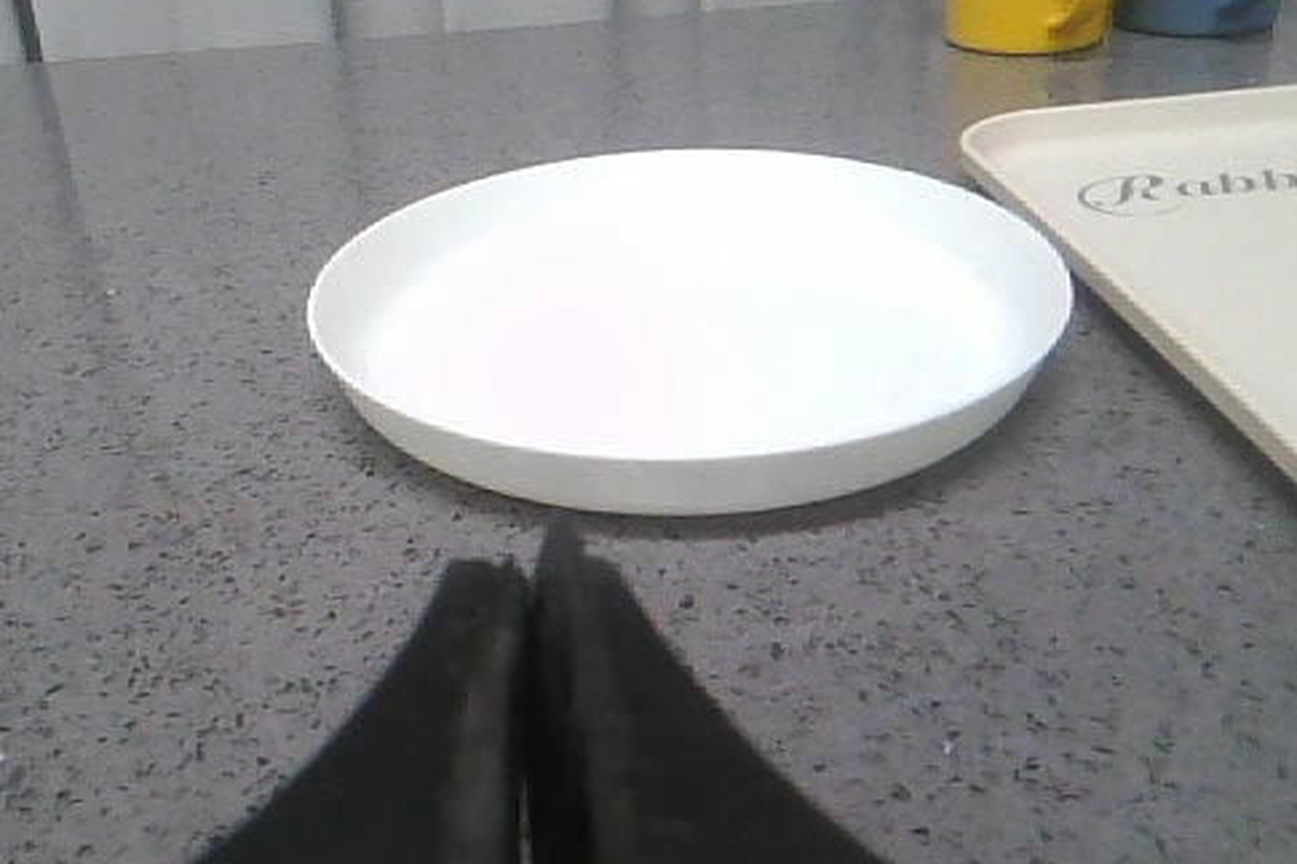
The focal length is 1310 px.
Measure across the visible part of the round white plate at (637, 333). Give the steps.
Actual size ≈ 17.0 cm
Opposite edges: (311, 331), (1060, 331)
Size in the image = 1060 - 311 = 749 px
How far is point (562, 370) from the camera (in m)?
0.327
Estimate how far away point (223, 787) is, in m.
0.209
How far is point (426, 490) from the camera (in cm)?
28.4
